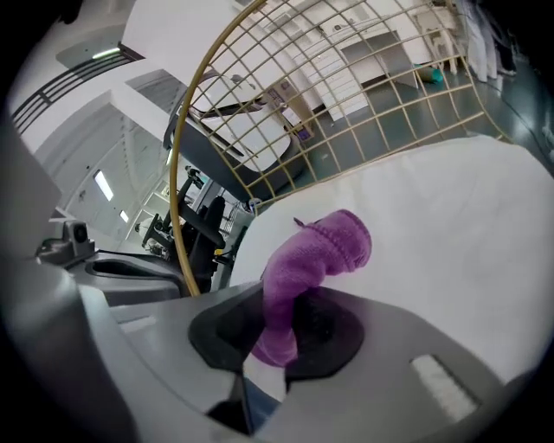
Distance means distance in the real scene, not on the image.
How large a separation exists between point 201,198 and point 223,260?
820 mm

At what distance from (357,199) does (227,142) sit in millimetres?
918

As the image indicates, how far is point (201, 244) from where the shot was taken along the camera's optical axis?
52.4 cm

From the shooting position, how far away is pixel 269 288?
83 mm

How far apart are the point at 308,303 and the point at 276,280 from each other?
0.082 feet

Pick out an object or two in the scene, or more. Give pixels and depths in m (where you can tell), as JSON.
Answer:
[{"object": "cloth", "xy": [312, 259], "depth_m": 0.079}, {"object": "seat", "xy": [433, 226]}]

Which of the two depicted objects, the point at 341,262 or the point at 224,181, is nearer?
the point at 341,262

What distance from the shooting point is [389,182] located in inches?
4.78

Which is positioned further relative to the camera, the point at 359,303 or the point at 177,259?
the point at 177,259

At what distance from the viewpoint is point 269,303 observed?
81 millimetres

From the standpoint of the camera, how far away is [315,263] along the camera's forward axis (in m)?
0.08

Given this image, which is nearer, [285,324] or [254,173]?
[285,324]

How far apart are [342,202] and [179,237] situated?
24.7 cm

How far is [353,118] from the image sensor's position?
932mm

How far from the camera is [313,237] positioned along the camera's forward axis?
3.26 inches

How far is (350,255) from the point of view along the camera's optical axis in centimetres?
8.0

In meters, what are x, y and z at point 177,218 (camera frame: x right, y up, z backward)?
(-0.171, -0.001, -0.185)

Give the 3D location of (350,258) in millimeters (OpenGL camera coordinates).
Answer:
(47, -27, -80)
